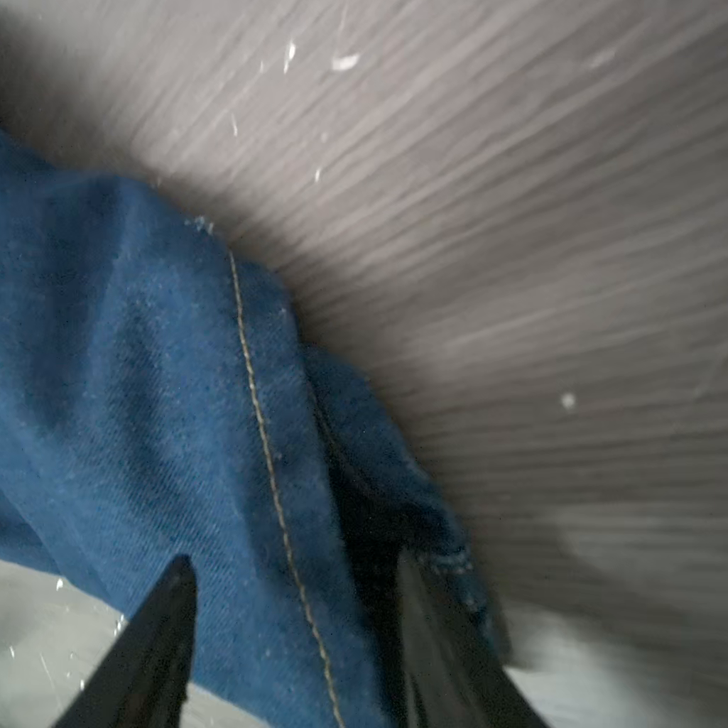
how much distance between gripper fingers and the denim
Use cm.
Something like 6.4 cm.
